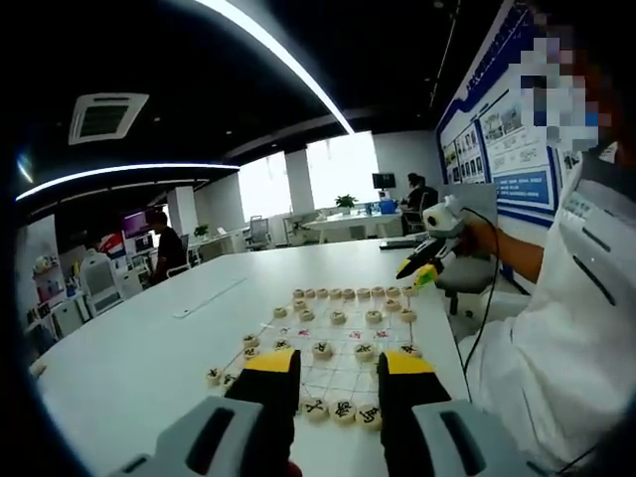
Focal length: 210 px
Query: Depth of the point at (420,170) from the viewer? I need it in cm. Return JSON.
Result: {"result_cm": 407.7}
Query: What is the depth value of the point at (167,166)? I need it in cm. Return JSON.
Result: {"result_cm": 304.8}
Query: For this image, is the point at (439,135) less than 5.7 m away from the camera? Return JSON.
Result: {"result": true}
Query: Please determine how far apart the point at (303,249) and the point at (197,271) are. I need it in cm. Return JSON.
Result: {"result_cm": 56.1}
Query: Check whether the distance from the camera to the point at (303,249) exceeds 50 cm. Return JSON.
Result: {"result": true}
